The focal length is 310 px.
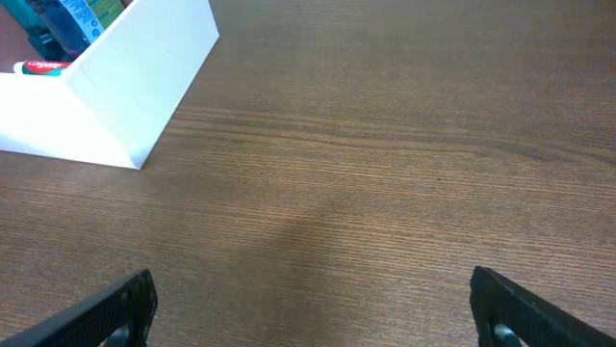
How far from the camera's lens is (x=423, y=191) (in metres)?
0.226

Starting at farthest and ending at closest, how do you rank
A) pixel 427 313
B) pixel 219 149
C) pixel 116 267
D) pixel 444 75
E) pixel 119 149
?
pixel 444 75
pixel 219 149
pixel 119 149
pixel 116 267
pixel 427 313

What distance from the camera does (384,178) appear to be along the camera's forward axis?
235mm

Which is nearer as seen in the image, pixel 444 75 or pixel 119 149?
pixel 119 149

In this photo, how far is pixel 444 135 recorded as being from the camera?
25.4 cm

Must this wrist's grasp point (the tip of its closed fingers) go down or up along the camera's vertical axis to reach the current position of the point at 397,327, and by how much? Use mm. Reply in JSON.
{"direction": "down", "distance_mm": 54}

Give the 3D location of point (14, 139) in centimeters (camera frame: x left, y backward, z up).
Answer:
(24.0, -25.6, 2.7)

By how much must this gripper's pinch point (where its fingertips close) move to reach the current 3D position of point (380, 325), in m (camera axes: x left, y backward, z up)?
(-0.044, -0.084, -0.053)

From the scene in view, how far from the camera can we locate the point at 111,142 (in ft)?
0.741

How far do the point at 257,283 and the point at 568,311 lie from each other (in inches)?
7.14

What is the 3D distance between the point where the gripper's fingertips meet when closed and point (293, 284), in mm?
107

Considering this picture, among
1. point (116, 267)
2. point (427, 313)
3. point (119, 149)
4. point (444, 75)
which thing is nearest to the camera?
point (427, 313)

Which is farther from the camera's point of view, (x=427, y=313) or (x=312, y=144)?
(x=312, y=144)

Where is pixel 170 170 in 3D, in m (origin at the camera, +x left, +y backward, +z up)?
(0.109, -0.254, 0.002)

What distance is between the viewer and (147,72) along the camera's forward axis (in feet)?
0.810

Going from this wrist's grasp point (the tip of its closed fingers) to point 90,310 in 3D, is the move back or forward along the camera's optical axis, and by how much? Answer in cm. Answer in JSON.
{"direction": "back", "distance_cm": 2.6}

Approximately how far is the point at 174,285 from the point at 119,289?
13.4cm

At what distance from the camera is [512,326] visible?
0.247ft

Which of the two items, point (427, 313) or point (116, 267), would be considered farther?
point (116, 267)

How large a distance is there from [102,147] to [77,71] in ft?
0.221

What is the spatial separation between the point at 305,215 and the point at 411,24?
0.257m

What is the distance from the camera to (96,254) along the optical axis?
217mm

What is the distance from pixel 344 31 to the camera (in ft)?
1.136

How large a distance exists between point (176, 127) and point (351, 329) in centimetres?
21.8

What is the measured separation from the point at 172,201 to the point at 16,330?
0.117 meters

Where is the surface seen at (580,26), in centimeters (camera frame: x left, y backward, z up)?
(-28.5, -32.1, 15.1)

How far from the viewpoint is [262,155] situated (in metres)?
0.255
